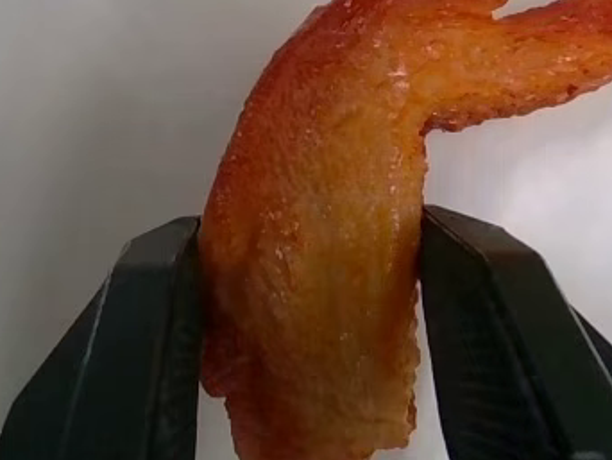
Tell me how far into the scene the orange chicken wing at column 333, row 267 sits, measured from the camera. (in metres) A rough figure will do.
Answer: It's 0.08 metres away.
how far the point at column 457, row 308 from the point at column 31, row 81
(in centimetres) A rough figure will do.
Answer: About 9 centimetres apart.
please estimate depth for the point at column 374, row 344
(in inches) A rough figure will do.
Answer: About 3 inches from the camera.
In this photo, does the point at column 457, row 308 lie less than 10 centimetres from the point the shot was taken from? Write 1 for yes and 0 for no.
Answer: 1
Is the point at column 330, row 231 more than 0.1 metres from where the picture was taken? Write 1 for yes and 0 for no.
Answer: 0
